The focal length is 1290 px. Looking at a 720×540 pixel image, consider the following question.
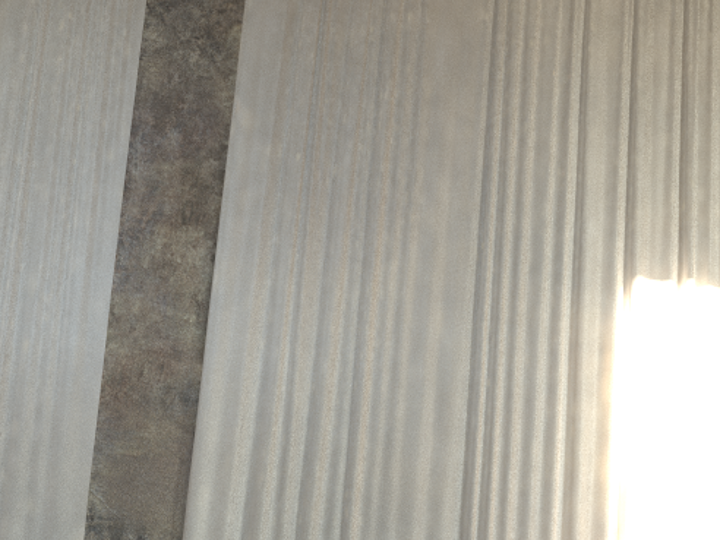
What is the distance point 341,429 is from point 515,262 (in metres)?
2.44

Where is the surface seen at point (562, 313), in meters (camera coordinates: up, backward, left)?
(-0.44, -12.75, -2.03)

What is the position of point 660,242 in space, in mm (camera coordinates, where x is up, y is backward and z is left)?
(291, -13124, -3115)

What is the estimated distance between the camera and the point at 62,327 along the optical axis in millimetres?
12173

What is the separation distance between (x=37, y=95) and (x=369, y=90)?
10.4 ft

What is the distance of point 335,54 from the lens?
13189 mm

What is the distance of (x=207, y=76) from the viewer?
13129mm

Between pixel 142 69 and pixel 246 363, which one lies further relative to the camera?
pixel 142 69

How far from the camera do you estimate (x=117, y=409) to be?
40.0 feet

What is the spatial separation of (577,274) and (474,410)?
1799mm

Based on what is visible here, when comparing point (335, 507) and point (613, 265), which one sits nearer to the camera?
point (335, 507)

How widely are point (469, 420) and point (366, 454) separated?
1059 mm

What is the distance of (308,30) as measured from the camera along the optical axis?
43.3 feet

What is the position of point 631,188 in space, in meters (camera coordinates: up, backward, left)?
(0.86, -13.26, -2.83)

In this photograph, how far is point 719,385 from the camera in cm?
1281

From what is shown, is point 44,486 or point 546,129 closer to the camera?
point 44,486

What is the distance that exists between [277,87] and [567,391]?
4.17 m

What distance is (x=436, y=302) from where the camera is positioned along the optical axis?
12.7 m

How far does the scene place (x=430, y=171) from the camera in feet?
42.6

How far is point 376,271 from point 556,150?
2.34 m

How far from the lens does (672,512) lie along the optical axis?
12457 millimetres
